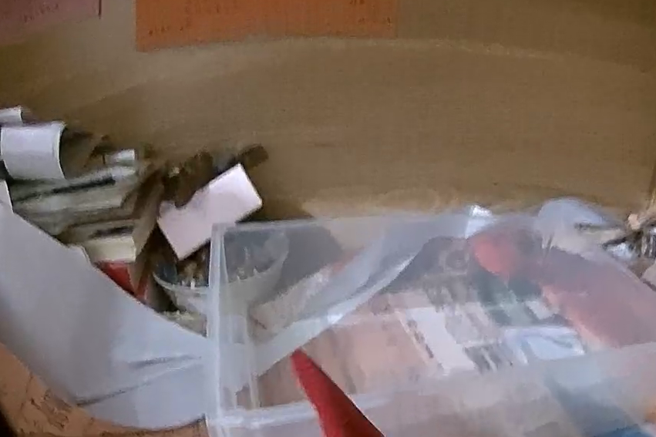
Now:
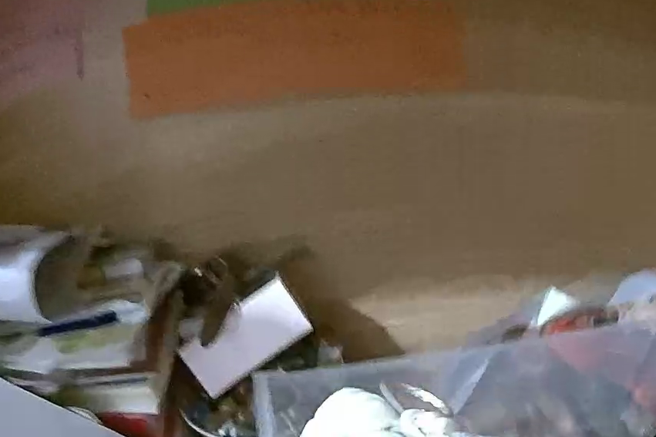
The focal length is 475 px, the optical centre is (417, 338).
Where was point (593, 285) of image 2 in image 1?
[517, 207]
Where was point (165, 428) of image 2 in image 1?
[139, 280]
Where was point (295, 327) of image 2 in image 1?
[249, 202]
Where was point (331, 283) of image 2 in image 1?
[280, 182]
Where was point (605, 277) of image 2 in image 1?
[528, 201]
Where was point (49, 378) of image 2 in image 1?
[60, 216]
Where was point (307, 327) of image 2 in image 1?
[258, 202]
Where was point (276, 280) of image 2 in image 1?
[238, 167]
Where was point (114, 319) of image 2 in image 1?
[112, 182]
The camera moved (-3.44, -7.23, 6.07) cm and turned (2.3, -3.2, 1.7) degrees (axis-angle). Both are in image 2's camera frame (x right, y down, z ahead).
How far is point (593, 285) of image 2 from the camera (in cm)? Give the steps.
In image 1: (517, 207)
Lens distortion: too large to triangulate
Depth ≈ 40.1 cm
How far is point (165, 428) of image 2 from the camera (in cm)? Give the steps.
In image 1: (139, 280)
Lens distortion: too large to triangulate
Depth ≈ 23.3 cm
